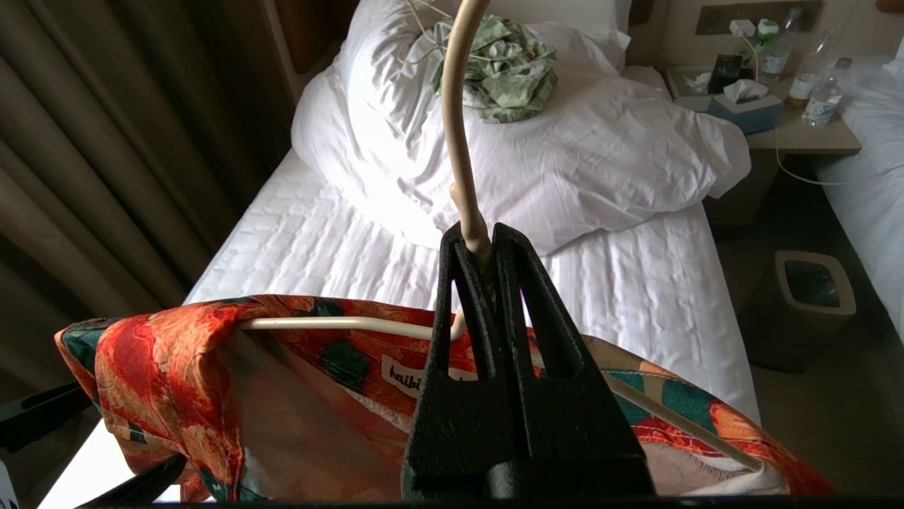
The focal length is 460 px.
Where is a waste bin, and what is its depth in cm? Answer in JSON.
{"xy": [801, 306], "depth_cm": 116.4}
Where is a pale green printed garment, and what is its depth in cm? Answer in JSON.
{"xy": [510, 76], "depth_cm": 88.2}
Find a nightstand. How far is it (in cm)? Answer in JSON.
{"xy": [830, 140], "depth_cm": 129.8}
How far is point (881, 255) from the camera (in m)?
1.13
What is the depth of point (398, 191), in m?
1.01
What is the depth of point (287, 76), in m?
1.45
